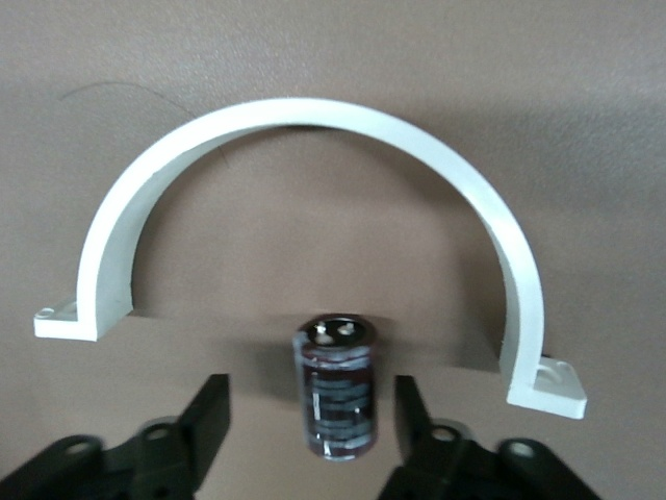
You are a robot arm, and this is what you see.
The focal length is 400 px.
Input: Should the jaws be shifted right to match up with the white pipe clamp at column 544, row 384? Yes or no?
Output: yes
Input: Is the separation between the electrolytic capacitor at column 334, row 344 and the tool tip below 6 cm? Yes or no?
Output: yes
